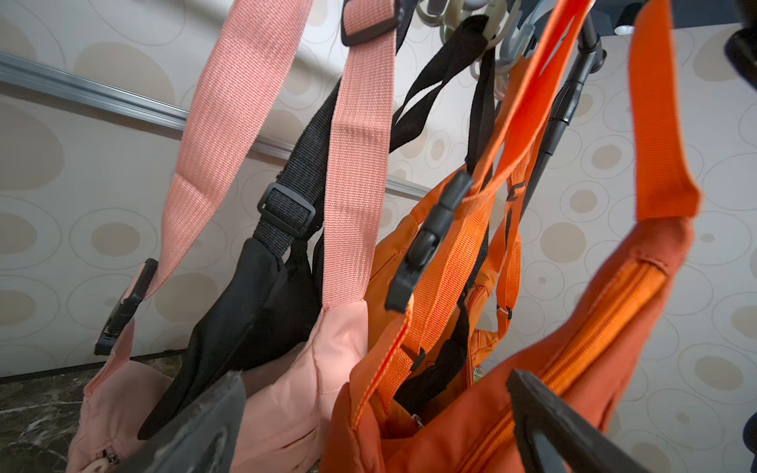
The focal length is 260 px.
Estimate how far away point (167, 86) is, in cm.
39.7
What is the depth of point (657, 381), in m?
0.582
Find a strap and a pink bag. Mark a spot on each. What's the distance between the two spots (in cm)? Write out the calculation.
Strap: pixel (361, 123), depth ≈ 16.5 cm
Pink bag: pixel (356, 186), depth ≈ 17.1 cm
Offset in the image plane ≈ 3.5 cm
Depth offset = 17.1 - 16.5 = 0.6 cm
Total distance = √(offset in the image plane² + depth offset²) = √(3.5² + 0.6²) = 3.6 cm
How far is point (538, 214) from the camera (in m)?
0.784
